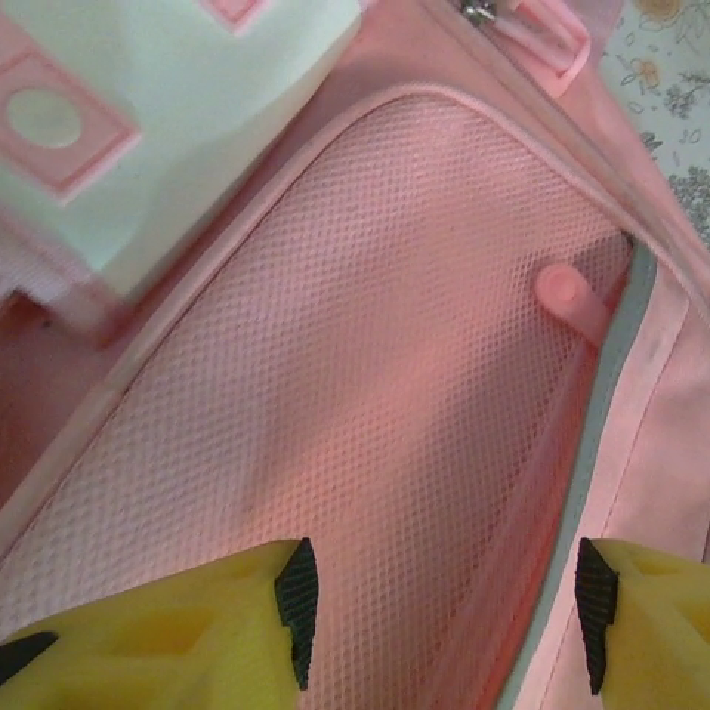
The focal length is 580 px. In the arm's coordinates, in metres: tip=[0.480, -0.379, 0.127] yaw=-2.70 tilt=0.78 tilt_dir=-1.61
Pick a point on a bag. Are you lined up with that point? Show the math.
Bag: pixel (453, 351)
Spot straight below the gripper: (379, 546)
Gap right in the image ~ 0.019 m
Gap up in the image ~ 0.045 m
Image right, in the arm's axes = (cos(yaw), sin(yaw)) = (cos(-2.70), sin(-2.70)) = (-0.904, -0.427)
Image up, in the arm's axes = (-sin(yaw), cos(yaw)) = (0.427, -0.904)
Move = gap right * image right + gap up * image up = 0.019 * (-0.904, -0.427) + 0.045 * (0.427, -0.904) = (0.002, -0.049) m
New position = tip + move = (0.480, -0.379) + (0.002, -0.049) = (0.482, -0.428) m
Length of the move = sqrt(0.002**2 + (-0.049)**2) = 0.049 m
Lined up (within 0.02 m)? 0.049 >= 0.02, so no
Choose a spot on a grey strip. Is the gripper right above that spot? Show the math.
Grey strip: pixel (636, 295)
Spot straight below the gripper: (379, 546)
Gap right in the image ~ 0.071 m
Gap up in the image ~ 0.063 m
Image right, in the arm's axes = (cos(yaw), sin(yaw)) = (cos(-2.70), sin(-2.70)) = (-0.904, -0.427)
Image up, in the arm's axes = (-sin(yaw), cos(yaw)) = (0.427, -0.904)
Move = gap right * image right + gap up * image up = 0.071 * (-0.904, -0.427) + 0.063 * (0.427, -0.904) = (-0.037, -0.087) m
New position = tip + move = (0.480, -0.379) + (-0.037, -0.087) = (0.443, -0.466) m
Length of the move = sqrt((-0.037)**2 + (-0.087)**2) = 0.095 m
Lined up (within 0.02 m)? 0.095 >= 0.02, so no
